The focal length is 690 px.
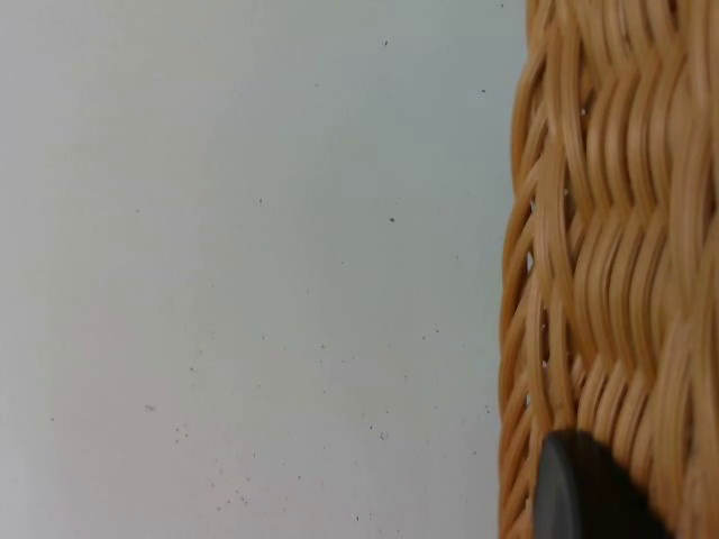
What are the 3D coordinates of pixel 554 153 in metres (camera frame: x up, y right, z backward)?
(0.022, 0.033, -0.121)

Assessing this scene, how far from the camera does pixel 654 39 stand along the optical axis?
0.354 feet

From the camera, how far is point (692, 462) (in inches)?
3.97

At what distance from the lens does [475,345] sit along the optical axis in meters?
0.266

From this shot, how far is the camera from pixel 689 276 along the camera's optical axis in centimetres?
9.6

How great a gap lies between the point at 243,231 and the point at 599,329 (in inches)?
5.82

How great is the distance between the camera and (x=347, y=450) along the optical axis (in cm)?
25.0

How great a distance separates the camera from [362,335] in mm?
251

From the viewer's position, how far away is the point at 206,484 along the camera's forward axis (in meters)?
0.233

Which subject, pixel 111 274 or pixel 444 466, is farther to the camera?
pixel 444 466

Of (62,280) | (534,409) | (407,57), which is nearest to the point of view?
(534,409)

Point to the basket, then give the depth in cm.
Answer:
(612, 258), 11.1 cm

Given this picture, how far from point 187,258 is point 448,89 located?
0.115m

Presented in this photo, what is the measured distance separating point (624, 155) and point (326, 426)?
0.165m

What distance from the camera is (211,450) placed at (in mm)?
233

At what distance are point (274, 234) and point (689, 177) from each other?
0.533 ft

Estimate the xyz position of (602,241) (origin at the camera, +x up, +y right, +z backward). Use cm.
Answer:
(0.6, 3.9, -11.2)

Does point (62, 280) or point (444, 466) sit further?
point (444, 466)
